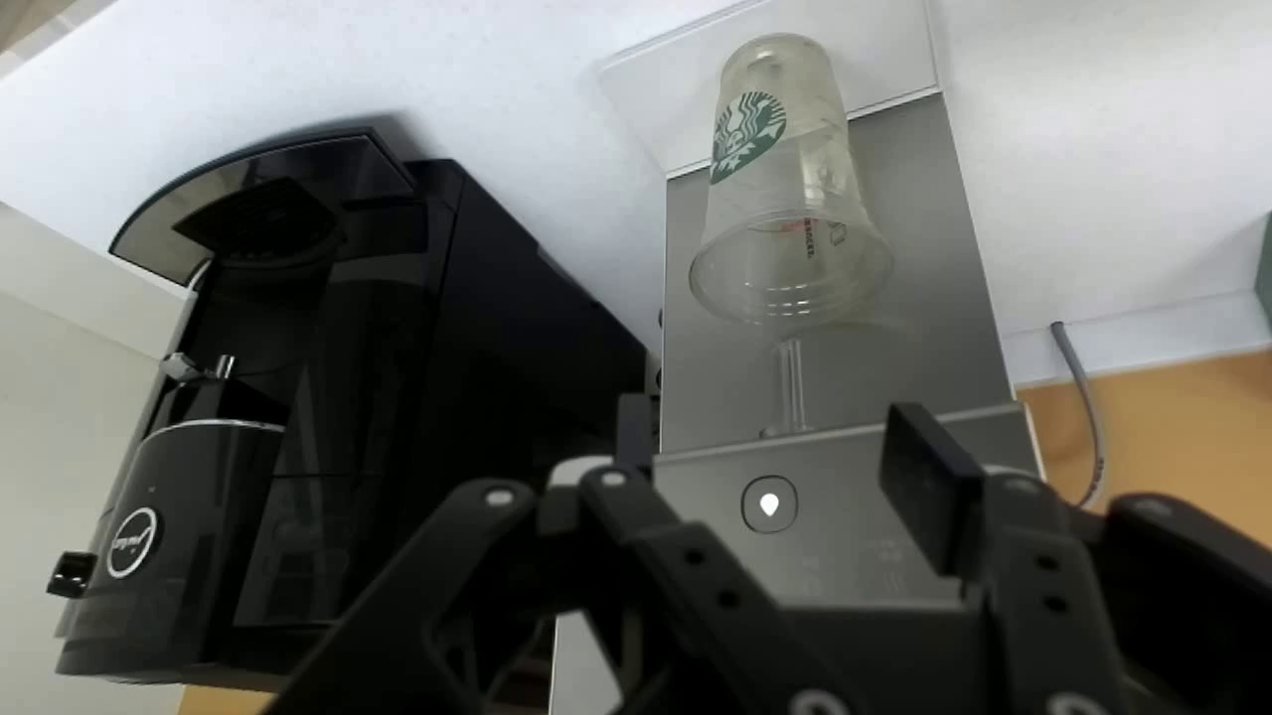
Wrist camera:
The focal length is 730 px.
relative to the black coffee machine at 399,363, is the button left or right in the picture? right
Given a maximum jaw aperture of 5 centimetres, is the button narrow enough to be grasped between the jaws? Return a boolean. true
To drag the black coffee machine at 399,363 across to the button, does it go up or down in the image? down
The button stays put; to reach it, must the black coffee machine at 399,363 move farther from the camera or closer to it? closer
